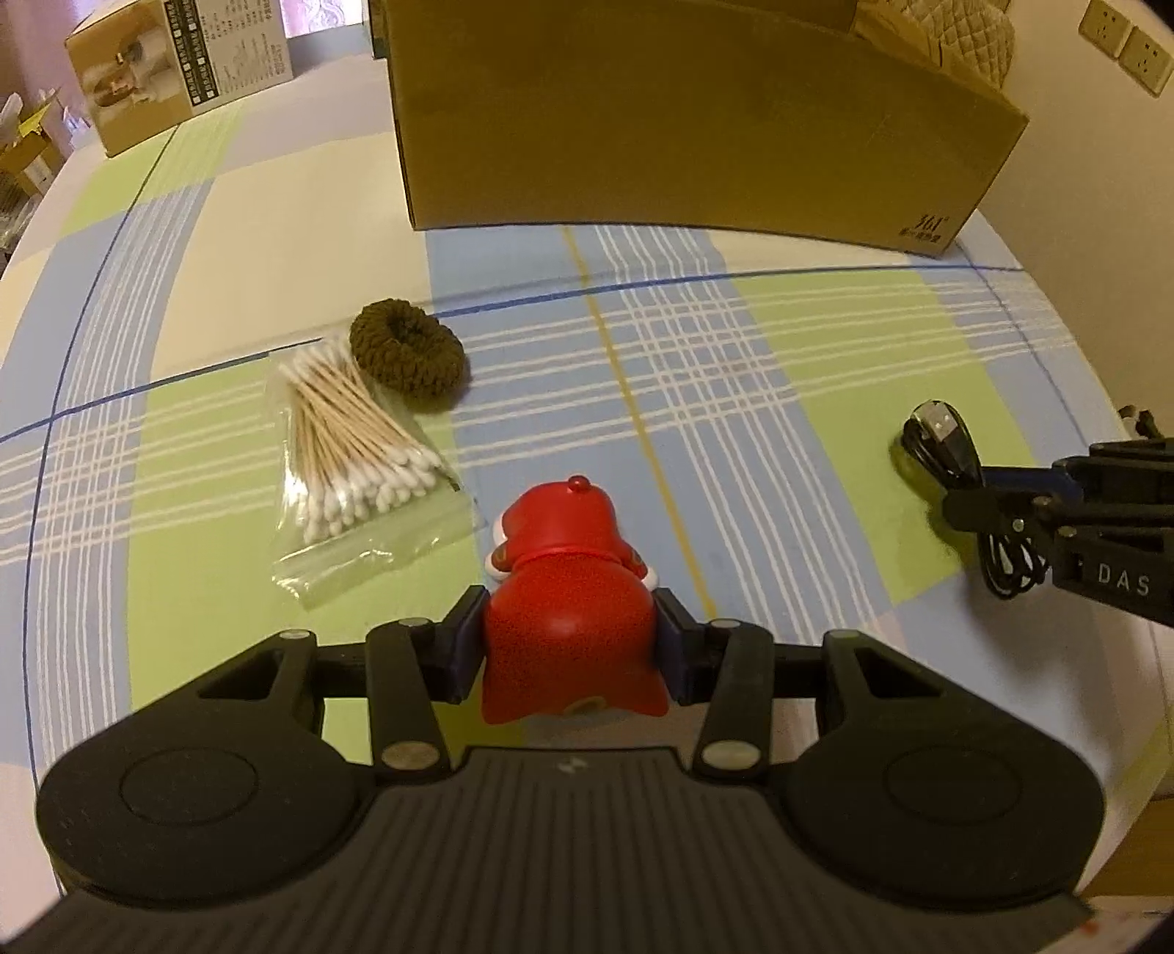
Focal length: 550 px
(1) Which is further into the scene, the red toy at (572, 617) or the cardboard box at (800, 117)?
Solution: cardboard box
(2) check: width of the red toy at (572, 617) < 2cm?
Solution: No
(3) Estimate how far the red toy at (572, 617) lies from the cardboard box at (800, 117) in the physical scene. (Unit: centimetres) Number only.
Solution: 23.4
